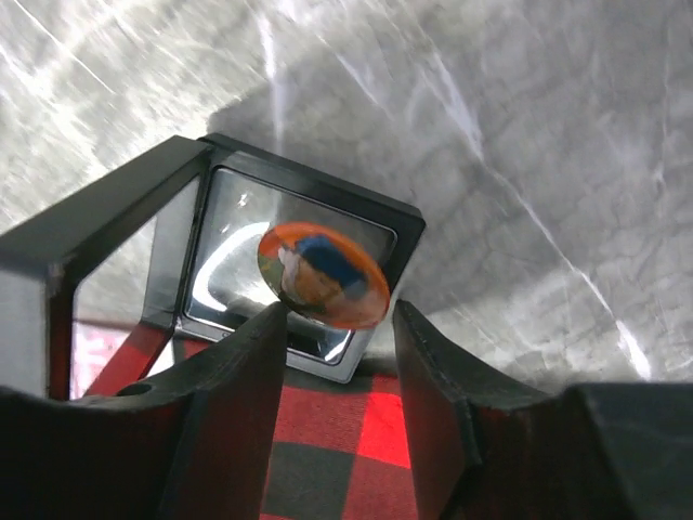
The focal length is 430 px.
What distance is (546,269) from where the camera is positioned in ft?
0.46

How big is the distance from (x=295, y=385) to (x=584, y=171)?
0.12 metres

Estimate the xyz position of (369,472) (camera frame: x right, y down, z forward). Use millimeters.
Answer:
(7, 95, 187)

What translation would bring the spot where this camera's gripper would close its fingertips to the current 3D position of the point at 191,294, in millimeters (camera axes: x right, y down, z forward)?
(-52, -6, 1)

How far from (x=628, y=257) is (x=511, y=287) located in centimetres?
3.7

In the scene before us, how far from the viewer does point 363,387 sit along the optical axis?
0.17 meters

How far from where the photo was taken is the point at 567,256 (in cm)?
13.7

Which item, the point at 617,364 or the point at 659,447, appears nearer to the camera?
the point at 659,447

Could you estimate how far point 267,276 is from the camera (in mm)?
133

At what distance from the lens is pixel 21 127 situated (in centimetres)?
12.8

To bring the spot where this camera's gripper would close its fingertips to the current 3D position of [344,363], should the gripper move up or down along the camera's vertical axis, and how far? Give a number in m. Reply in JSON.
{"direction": "down", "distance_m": 0.020}

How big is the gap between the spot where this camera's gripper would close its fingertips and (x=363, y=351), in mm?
19

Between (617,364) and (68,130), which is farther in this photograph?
(617,364)

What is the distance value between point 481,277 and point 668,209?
0.193 ft

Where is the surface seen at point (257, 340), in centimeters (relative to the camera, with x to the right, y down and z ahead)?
(-2.4, 2.1, 10.6)

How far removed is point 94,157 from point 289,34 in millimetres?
72

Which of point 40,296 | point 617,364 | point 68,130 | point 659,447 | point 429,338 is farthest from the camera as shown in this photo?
point 617,364

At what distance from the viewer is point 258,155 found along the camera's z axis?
124 mm

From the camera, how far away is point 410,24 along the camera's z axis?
109 millimetres

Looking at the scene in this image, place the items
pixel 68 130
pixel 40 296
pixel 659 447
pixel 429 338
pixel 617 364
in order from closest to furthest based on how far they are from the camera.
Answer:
1. pixel 659 447
2. pixel 40 296
3. pixel 429 338
4. pixel 68 130
5. pixel 617 364

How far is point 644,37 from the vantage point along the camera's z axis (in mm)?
107

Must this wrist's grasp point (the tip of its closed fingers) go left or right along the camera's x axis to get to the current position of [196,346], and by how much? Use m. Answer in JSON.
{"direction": "left", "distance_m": 0.055}

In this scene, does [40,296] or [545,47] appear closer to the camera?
[40,296]

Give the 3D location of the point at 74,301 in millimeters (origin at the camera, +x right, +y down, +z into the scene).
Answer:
(-48, 8, 72)

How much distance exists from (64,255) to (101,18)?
8.0 centimetres

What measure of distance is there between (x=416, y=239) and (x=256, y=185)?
0.168ft

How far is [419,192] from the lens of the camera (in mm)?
130
